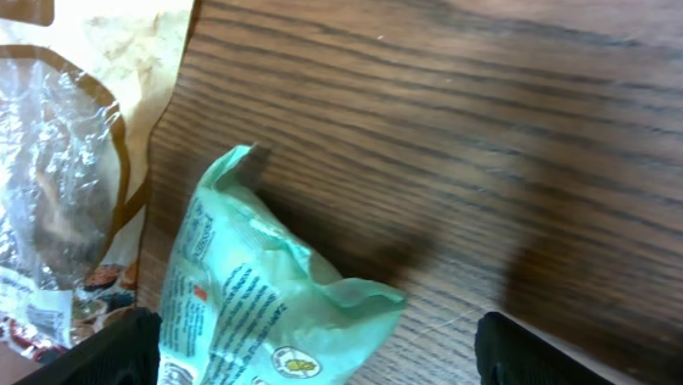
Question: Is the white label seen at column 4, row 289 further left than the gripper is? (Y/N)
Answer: Y

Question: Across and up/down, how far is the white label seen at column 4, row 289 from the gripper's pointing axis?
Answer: left 13.7cm; down 3.7cm

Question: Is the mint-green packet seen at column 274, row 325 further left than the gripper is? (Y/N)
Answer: Y

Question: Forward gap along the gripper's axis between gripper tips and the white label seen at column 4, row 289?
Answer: ~5.9cm

